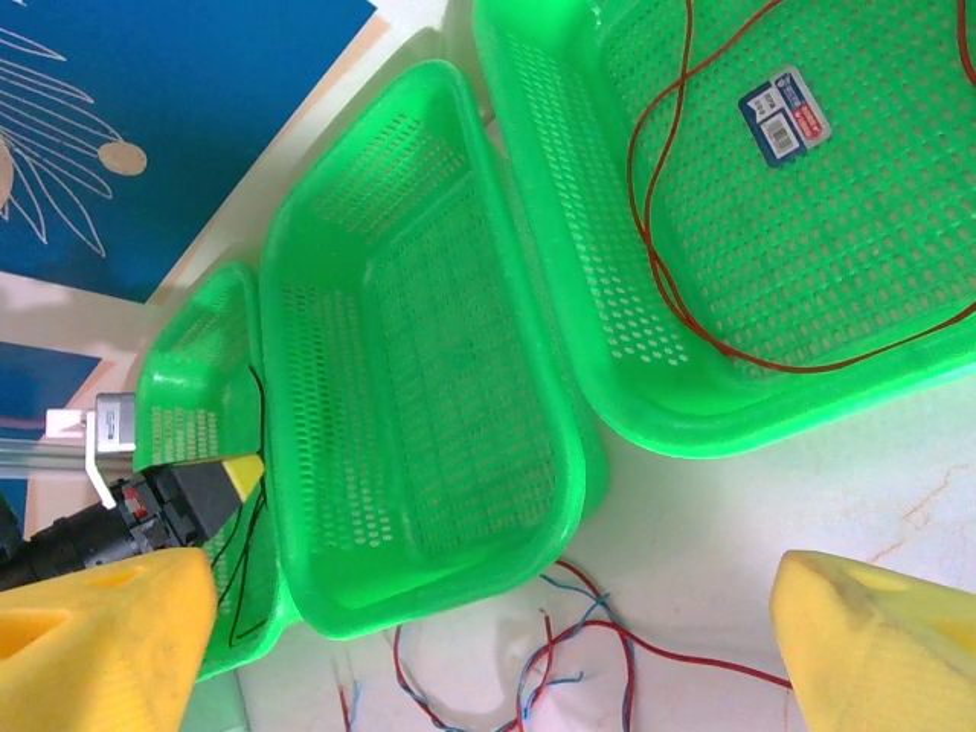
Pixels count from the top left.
> What lateral offset do the fingertips have to make up to be aligned with the small printed label at <787, 122> (inches)?
right: 6.6 inches
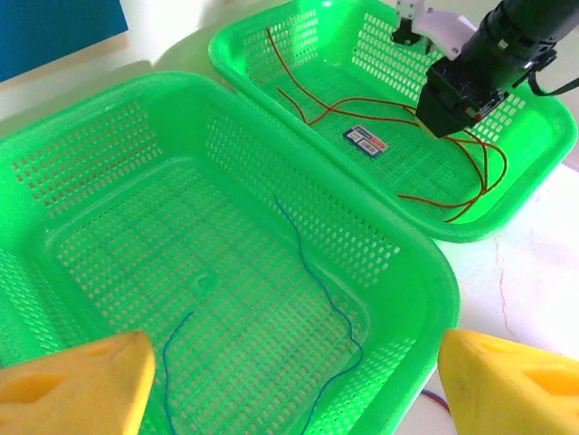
> What lateral offset do the fingertips have to make up to be aligned with the small label at <368, 142> (inches)?
right: 3.8 inches
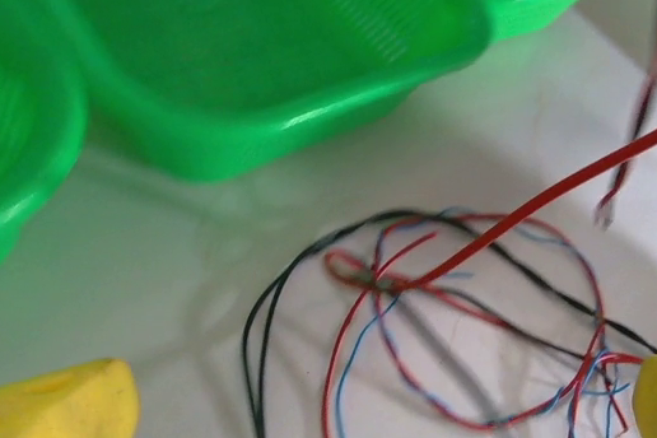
> What lateral offset do the fingertips have to make up to be aligned with the green perforated plastic basket at <26, 99> (inches)?
left: 5.8 inches
